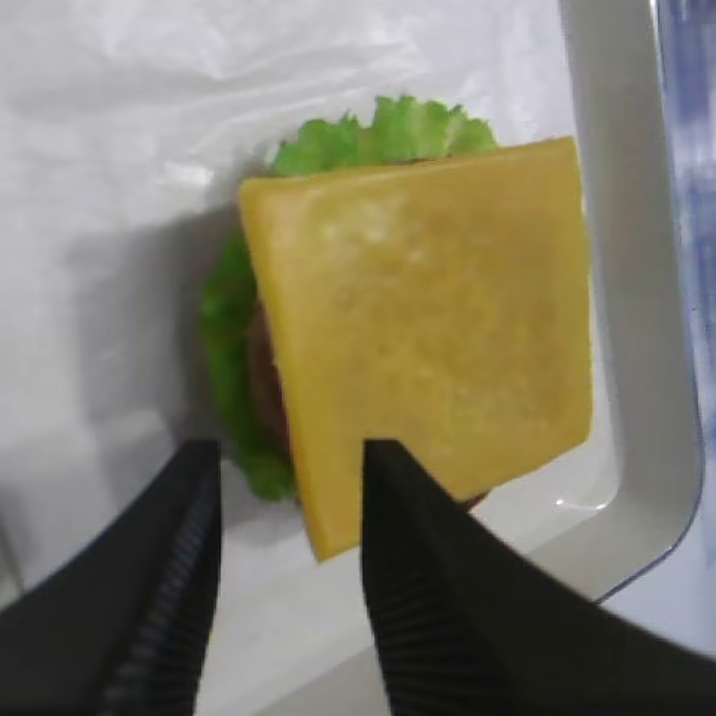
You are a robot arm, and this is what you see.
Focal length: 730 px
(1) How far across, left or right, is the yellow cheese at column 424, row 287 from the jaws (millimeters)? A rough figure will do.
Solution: right 30 millimetres
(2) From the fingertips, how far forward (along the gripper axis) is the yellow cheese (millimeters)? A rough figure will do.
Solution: 55 millimetres
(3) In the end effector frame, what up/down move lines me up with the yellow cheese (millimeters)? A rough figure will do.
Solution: up 18 millimetres
